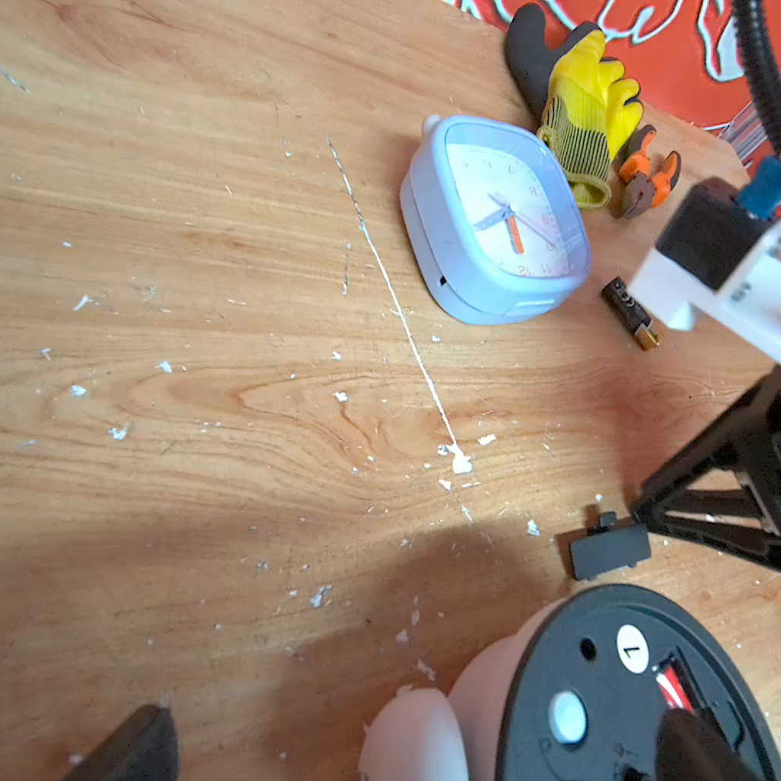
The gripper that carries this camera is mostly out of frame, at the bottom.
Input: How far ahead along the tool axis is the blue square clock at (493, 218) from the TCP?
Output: 20.3 centimetres or so.
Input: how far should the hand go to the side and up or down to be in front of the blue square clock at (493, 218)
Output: Move 3.1 centimetres to the right and 6.7 centimetres up.
